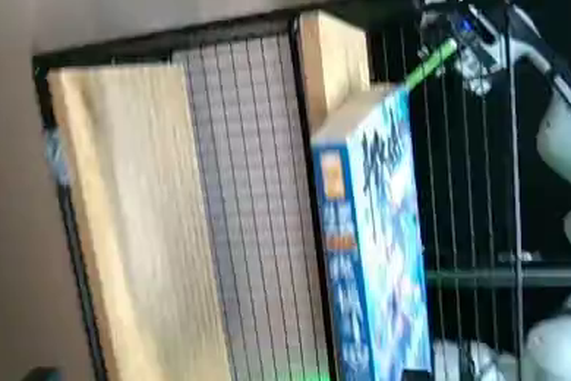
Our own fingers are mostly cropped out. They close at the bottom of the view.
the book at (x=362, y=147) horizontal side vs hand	right
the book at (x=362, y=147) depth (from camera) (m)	0.250
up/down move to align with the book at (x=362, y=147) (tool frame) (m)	up: 0.058
